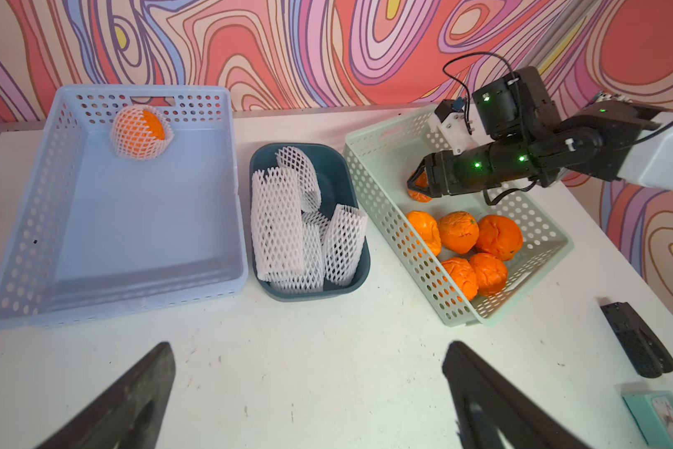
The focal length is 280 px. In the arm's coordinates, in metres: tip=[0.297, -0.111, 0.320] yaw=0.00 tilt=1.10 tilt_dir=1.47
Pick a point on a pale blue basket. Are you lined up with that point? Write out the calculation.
Pale blue basket: at (126, 239)
Spot straight below the gripper: (259, 399)
Error right in the image ≈ -0.210 m
Error up in the image ≈ 0.181 m
Image right, in the arm's axes = (cos(yaw), sin(yaw)) = (cos(0.00), sin(0.00)) = (1.000, 0.000)
Image up, in the arm's axes = (-sin(yaw), cos(yaw)) = (0.000, 1.000)
Move = error right × image right + error up × image up = -0.210 × (1.000, 0.000) + 0.181 × (0.000, 1.000) = (-0.210, 0.181) m
Goal = tip + move = (0.297, -0.111) + (-0.210, 0.181) = (0.087, 0.070) m
Distance to move = √((-0.210)² + 0.181²) = 0.277 m
Lined up (within 0.02 m)? 0.277 ≥ 0.02, so no
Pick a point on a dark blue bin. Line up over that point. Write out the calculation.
Dark blue bin: at (327, 160)
Spot straight below the gripper: (259, 399)
Error right in the image ≈ 0.085 m
Error up in the image ≈ 0.332 m
Image right, in the arm's axes = (cos(yaw), sin(yaw)) = (cos(0.00), sin(0.00)) = (1.000, 0.000)
Image up, in the arm's axes = (-sin(yaw), cos(yaw)) = (0.000, 1.000)
Move = error right × image right + error up × image up = 0.085 × (1.000, 0.000) + 0.332 × (0.000, 1.000) = (0.085, 0.332) m
Goal = tip + move = (0.297, -0.111) + (0.085, 0.332) = (0.382, 0.221) m
Distance to move = √(0.085² + 0.332²) = 0.343 m
Lined up before moving (within 0.02 m)? 0.343 ≥ 0.02, so no
